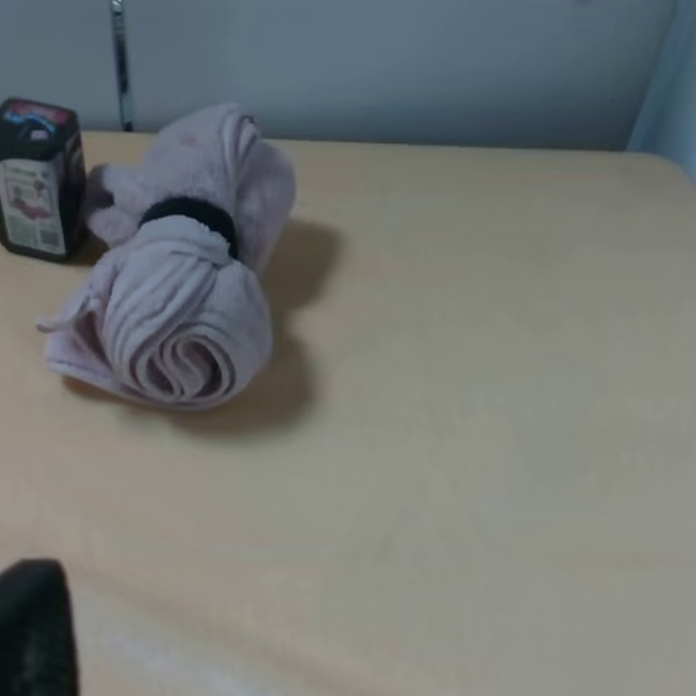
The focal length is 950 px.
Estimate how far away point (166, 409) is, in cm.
48.6
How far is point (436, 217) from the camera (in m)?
0.641
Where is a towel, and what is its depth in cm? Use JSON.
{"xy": [166, 328], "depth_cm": 43.2}
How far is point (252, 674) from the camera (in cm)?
39.3
